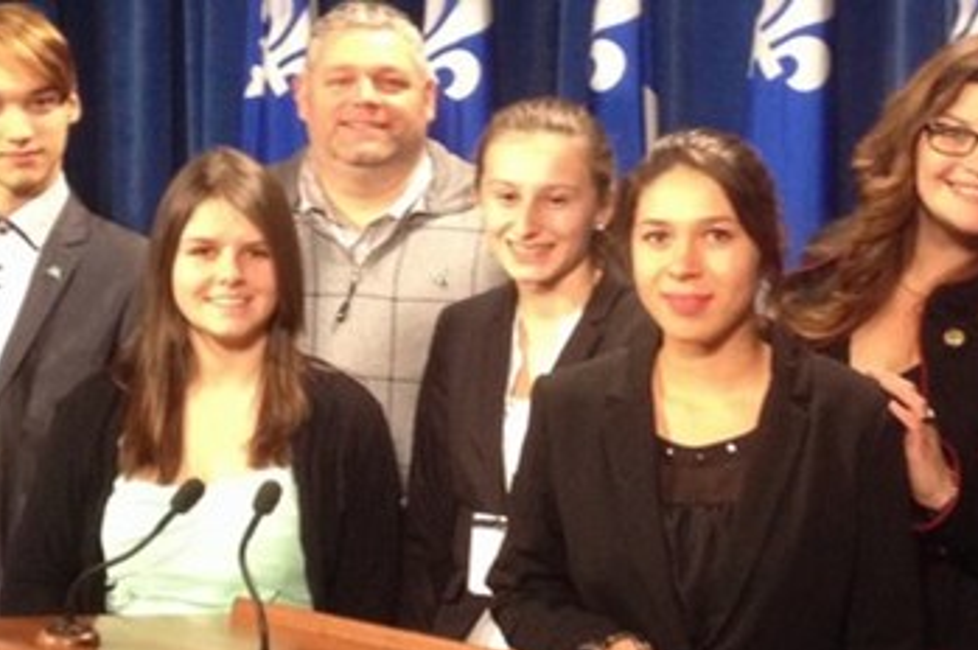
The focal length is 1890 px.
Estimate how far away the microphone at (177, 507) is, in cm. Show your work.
Opposite edges: (188, 479), (69, 646)
True size across the line of sight ≈ 21.1 cm
Size in the image = √((188 − 69)² + (646 − 479)²) = 205 px
Depth = focal length × true size ÷ size in the image = 1890 × 21.1 ÷ 205 = 194.5 cm
